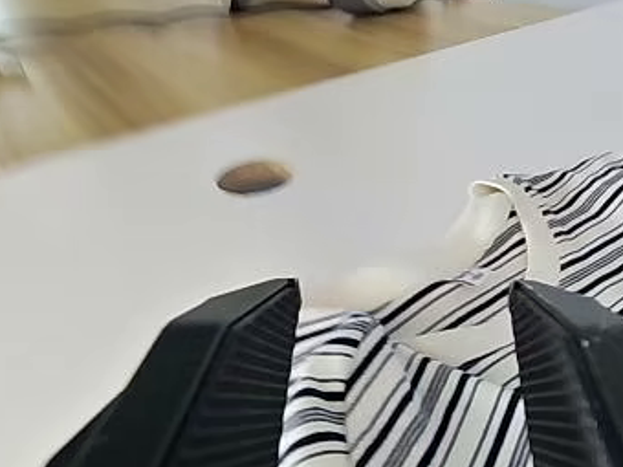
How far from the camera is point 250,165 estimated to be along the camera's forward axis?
1.294 feet

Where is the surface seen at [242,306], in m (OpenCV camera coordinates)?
(-0.010, 0.011, 0.085)

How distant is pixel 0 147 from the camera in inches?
18.24

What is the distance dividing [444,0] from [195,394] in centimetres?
81.6

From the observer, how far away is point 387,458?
188 millimetres

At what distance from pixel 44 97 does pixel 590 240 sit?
479 millimetres

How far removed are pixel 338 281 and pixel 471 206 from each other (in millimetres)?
90

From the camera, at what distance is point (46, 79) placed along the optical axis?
0.59 meters

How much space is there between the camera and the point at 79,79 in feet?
1.91

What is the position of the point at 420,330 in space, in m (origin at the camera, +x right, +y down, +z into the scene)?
(0.047, 0.042, 0.234)

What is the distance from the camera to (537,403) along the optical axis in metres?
0.08

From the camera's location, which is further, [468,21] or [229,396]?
[468,21]

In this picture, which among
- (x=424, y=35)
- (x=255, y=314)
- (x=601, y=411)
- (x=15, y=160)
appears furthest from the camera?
(x=424, y=35)

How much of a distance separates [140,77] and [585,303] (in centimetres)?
55.9

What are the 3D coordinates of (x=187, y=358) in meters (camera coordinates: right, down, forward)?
(-0.015, 0.015, 0.071)

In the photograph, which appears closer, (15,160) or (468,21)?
(15,160)

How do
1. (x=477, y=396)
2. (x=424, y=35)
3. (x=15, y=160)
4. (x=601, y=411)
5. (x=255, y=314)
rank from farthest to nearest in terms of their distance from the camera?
(x=424, y=35), (x=15, y=160), (x=477, y=396), (x=255, y=314), (x=601, y=411)

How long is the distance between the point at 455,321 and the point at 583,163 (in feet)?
0.57

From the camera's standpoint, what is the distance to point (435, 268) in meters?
0.27

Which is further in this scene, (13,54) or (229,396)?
(13,54)

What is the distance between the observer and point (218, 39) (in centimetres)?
67.2

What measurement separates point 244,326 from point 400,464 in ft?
0.44

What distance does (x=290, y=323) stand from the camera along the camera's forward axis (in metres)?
0.10
